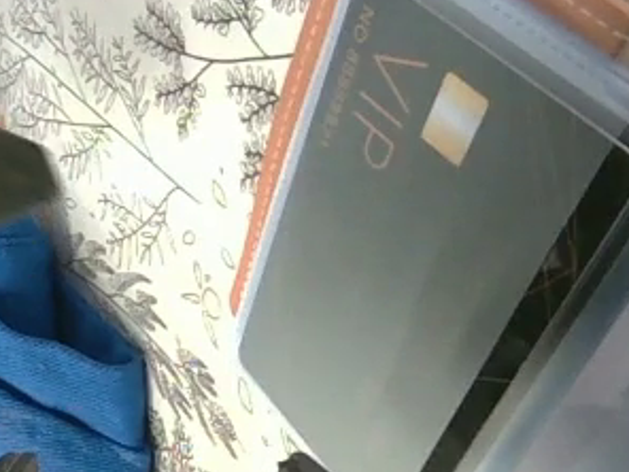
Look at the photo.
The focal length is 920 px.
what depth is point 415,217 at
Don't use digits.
Six inches.
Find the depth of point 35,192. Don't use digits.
Eight inches.
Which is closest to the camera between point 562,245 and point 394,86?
Point 562,245.
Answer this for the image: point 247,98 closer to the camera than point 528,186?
No.
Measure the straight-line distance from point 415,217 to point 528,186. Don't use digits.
One inch.
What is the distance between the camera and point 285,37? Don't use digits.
Seven inches.
